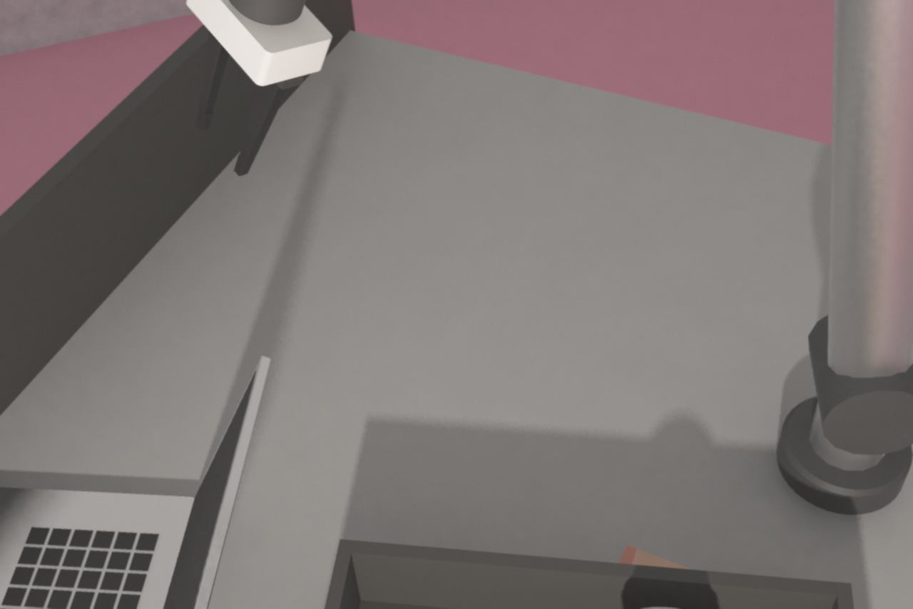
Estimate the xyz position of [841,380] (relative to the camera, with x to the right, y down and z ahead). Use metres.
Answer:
(0.295, 0.058, 0.894)

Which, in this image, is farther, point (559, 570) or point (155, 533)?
point (155, 533)

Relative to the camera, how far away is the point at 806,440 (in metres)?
0.989

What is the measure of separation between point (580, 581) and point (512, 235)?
45.4 centimetres

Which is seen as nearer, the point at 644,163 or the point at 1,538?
the point at 1,538

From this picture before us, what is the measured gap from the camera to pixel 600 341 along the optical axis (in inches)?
44.16

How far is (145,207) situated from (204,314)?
0.135 meters

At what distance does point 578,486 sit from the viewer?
3.308 ft

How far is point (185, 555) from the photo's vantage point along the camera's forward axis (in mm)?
887

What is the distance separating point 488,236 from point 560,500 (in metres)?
0.337

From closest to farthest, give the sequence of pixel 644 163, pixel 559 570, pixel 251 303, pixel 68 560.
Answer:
1. pixel 559 570
2. pixel 68 560
3. pixel 251 303
4. pixel 644 163

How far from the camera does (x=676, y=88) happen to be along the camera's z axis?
2938 millimetres

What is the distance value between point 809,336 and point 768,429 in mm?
120

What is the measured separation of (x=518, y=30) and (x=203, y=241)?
2.065 m

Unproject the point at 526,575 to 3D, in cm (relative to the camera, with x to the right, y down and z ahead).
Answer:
(5.2, 20.4, 87.6)

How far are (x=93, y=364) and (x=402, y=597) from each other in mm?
409

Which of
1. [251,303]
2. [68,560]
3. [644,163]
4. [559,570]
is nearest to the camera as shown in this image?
[559,570]

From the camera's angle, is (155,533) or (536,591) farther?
(155,533)

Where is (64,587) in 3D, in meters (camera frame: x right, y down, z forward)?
(-0.319, 0.231, 0.947)

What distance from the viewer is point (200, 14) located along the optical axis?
72.1cm

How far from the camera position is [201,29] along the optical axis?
48.53 inches

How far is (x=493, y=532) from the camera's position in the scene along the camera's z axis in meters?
0.980

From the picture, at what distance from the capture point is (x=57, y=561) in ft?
3.160
